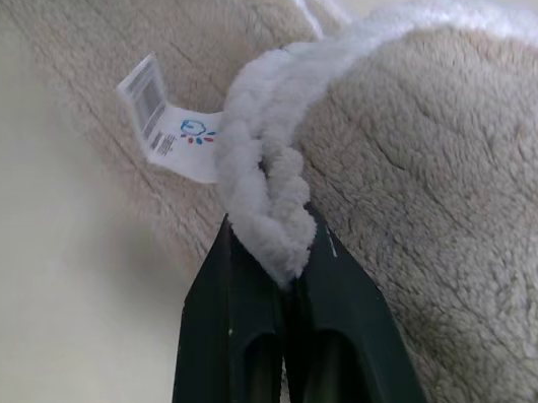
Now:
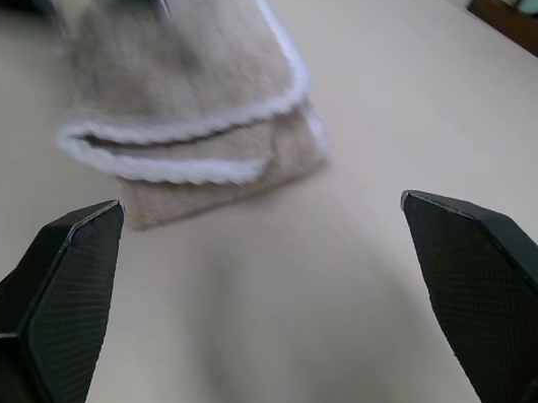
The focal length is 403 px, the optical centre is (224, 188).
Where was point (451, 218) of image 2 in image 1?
on the gripper
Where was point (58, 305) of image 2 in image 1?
on the gripper
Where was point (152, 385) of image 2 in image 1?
[155, 338]
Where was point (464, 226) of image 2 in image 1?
on the gripper
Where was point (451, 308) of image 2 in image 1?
on the gripper
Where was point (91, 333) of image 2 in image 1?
on the gripper
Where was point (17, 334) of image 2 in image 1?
on the gripper
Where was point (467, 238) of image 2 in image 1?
on the gripper
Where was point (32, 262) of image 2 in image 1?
on the gripper
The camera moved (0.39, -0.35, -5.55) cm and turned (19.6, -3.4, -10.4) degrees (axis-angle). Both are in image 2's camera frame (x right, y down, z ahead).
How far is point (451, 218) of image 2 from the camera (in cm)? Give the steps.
Match in image 1: it moves with the camera, so can't triangulate
Estimated depth ≈ 8.2 cm
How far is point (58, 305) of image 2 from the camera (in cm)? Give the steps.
Match in image 1: it moves with the camera, so can't triangulate
Estimated depth ≈ 6.5 cm
